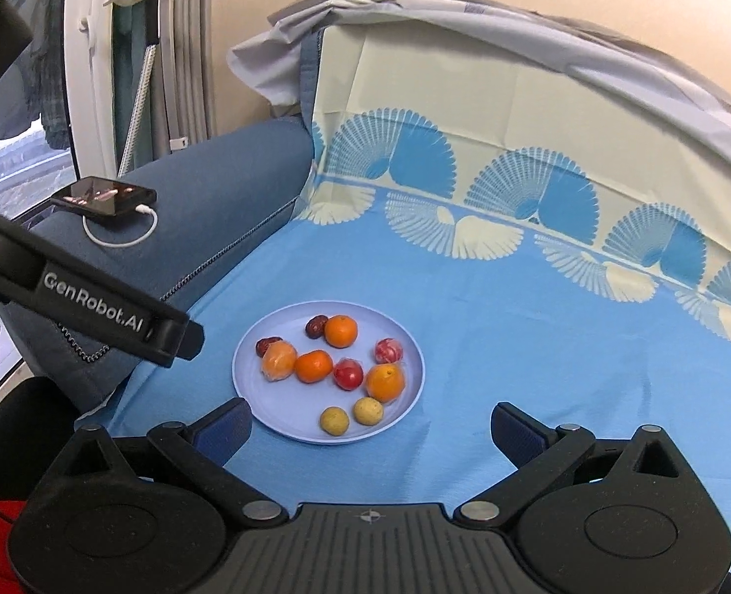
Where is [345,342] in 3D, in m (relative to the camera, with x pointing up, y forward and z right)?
(-0.052, 0.414, -0.022)

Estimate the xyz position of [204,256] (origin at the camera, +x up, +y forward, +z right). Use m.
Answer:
(0.057, 0.472, -0.220)

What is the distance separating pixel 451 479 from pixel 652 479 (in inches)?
10.44

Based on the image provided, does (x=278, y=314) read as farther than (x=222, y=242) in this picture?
No

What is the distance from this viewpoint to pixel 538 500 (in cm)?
5.5

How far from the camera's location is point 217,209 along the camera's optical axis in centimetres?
48.1

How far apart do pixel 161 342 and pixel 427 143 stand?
674mm

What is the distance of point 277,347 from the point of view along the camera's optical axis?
372mm

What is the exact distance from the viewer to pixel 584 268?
0.60m

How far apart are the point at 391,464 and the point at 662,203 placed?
2.356 feet

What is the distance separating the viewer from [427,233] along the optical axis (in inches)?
25.94

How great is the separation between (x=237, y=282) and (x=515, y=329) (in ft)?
1.26

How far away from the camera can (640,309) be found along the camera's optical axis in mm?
513

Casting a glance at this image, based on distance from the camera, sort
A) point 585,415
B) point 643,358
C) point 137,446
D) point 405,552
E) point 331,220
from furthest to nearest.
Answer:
point 331,220, point 643,358, point 585,415, point 137,446, point 405,552

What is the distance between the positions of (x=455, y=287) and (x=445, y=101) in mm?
375

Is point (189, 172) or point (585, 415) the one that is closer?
point (585, 415)

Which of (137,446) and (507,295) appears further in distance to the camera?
(507,295)

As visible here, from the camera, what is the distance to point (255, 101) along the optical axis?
0.95 meters

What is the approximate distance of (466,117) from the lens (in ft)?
2.07

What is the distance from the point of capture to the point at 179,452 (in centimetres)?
7.3

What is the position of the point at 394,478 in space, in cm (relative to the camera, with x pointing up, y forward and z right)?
(-15.6, 29.1, 2.5)

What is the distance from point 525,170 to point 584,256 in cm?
20.4

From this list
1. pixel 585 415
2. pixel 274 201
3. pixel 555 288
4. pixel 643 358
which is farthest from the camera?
pixel 274 201
